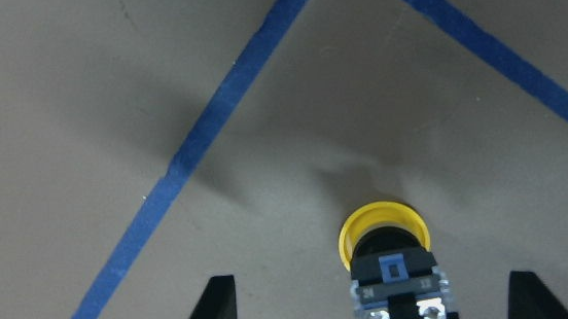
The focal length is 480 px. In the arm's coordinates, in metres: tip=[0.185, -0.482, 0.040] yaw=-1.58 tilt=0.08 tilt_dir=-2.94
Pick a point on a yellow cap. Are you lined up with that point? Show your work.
Yellow cap: at (383, 213)
Where the gripper would land: (369, 286)
Error right in the image: about 0.009 m
Error up in the image: about 0.008 m
Image right, in the arm's axes = (cos(yaw), sin(yaw)) = (cos(-1.58), sin(-1.58)) = (-0.009, -1.000)
Image up, in the arm's axes = (-sin(yaw), cos(yaw)) = (1.000, -0.009)
Move = error right * image right + error up * image up = 0.009 * (-0.009, -1.000) + 0.008 * (1.000, -0.009) = (0.008, -0.009) m
New position = tip + move = (0.185, -0.482) + (0.008, -0.009) = (0.193, -0.491) m
Distance to move = sqrt(0.008^2 + (-0.009)^2) = 0.012 m
Lined up (within 0.02 m)? 0.012 < 0.02, so yes
